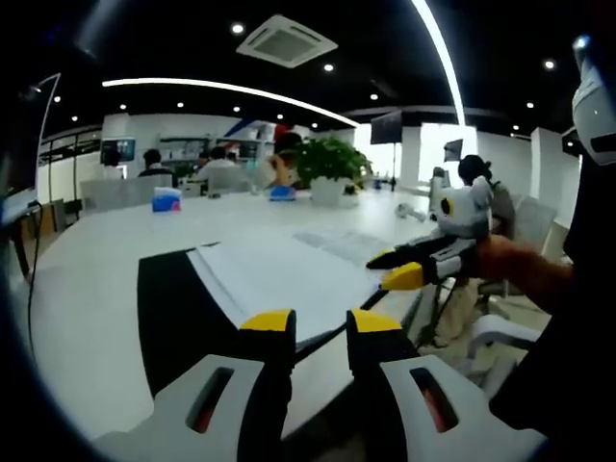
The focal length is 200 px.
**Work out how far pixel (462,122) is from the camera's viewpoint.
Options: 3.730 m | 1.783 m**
3.730 m

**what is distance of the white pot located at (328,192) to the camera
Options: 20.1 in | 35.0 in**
35.0 in

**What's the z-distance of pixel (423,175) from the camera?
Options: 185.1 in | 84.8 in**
185.1 in

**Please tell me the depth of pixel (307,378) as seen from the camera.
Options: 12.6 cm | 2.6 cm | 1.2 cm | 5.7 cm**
12.6 cm

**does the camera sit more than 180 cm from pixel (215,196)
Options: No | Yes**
No

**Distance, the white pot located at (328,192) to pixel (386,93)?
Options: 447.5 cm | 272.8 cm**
447.5 cm

